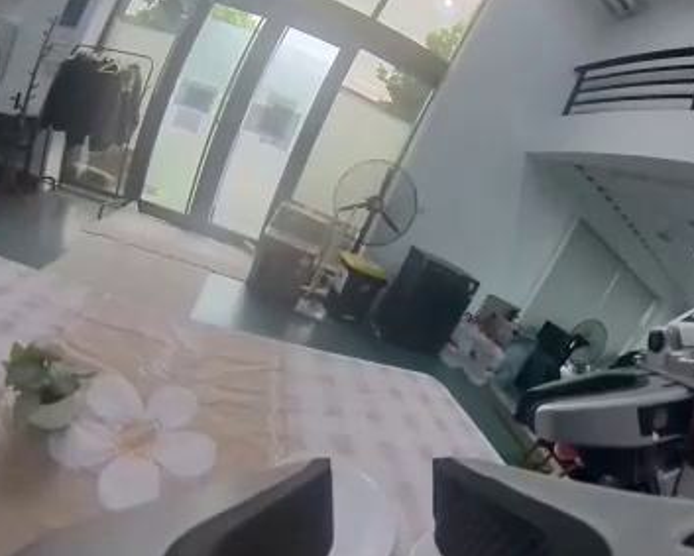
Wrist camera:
Looking at this photo, what's the depth of the surface at column 309, row 201?
[1] 15.3 ft
[2] 10.5 ft
[3] 22.3 ft
2
How much distance separates the camera from the surface at column 380, row 226?
[1] 9.6 ft
[2] 17.2 ft
1
Of the two, the surface at column 221, row 319 and the surface at column 592, row 89, which is closest to the camera?
[1] the surface at column 221, row 319
[2] the surface at column 592, row 89
1
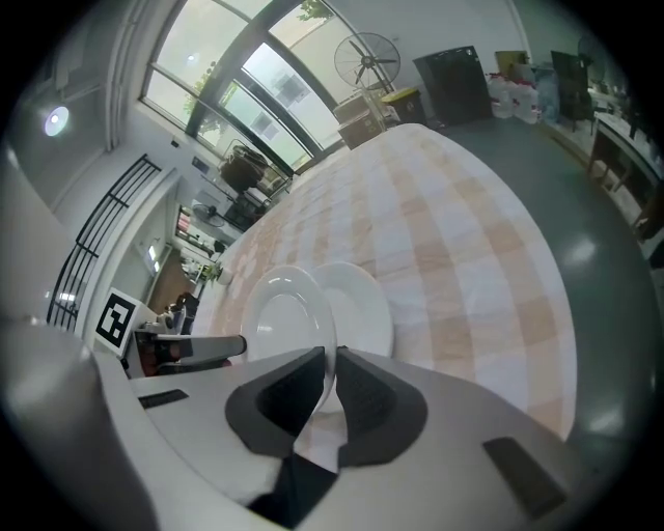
Looking at this photo, what's the depth of the surface at column 383, row 254?
[1] 0.5 ft
[2] 5.4 ft
[3] 2.5 ft
[4] 1.2 ft
1
How much distance separates the camera from the surface at column 295, row 147?
[1] 8.6 ft
[2] 12.9 ft
1
Of the two, the surface at column 446, row 298 and the surface at column 234, row 154, which is closest to the camera?
[1] the surface at column 446, row 298
[2] the surface at column 234, row 154
1
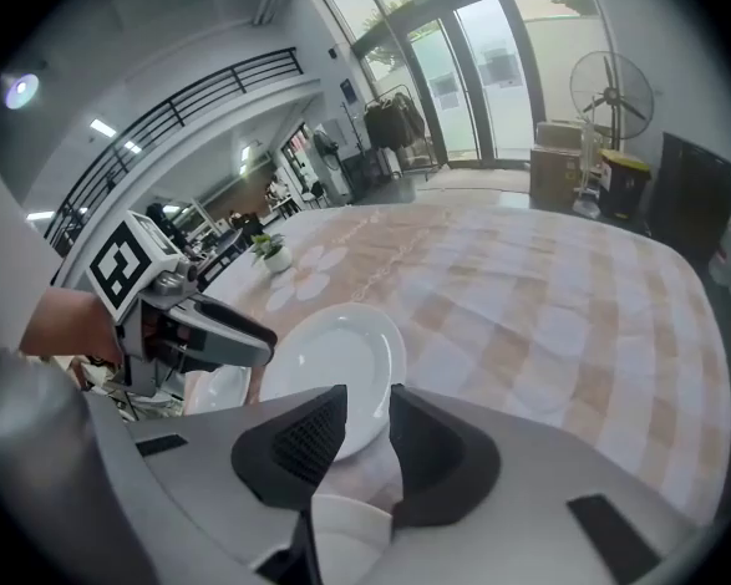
Looking at this photo, what's the depth of the surface at column 350, row 230?
[1] 0.3 ft
[2] 0.6 ft
[3] 1.3 ft
3
How much distance separates the camera from the surface at column 396, row 260?
[1] 1.5 ft
[2] 0.8 ft
2
Of the two, the surface at column 427, row 152 and the surface at column 410, row 167, which is closest to the camera?
[1] the surface at column 427, row 152
[2] the surface at column 410, row 167
1
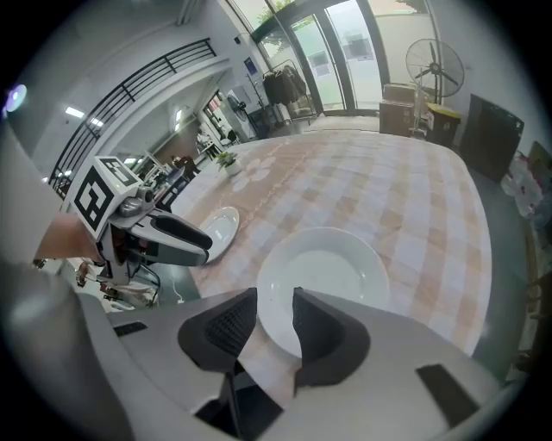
Looking at this photo, what's the depth of the surface at column 310, row 185?
[1] 1.5 ft
[2] 0.8 ft
[3] 0.3 ft
[4] 0.5 ft
2
How much distance separates the camera from the surface at column 203, row 186?
[1] 1.8 ft
[2] 5.7 ft
[3] 3.2 ft
[4] 10.2 ft
1
Of the two, the surface at column 247, row 158 and the surface at column 203, row 114, which is closest to the camera?
[1] the surface at column 247, row 158
[2] the surface at column 203, row 114
1
